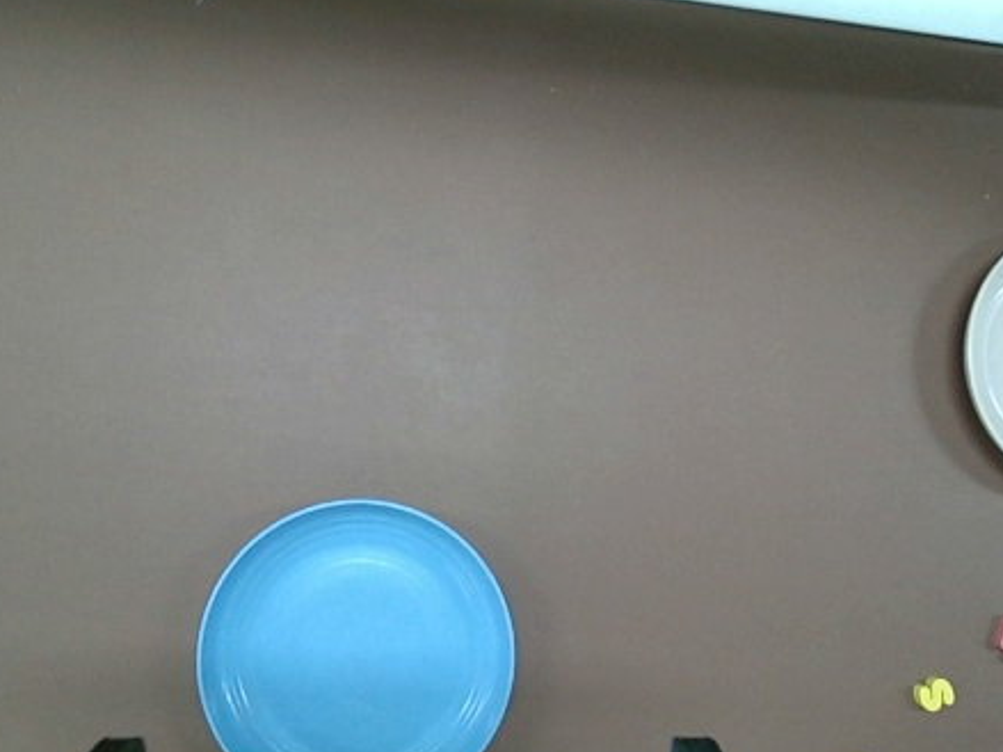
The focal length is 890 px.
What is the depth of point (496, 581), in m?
0.59
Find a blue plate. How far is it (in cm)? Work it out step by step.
Location: (355, 650)
Edges: (197, 659), (512, 659)
Span in the image = 512 - 197 = 315 px
Physical span ≈ 19.7 cm
Distance from the camera = focal length * physical span / span in the image = 890 * 19.7 / 315 = 55.7 cm
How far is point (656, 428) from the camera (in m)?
0.61
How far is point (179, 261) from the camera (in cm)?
58.5
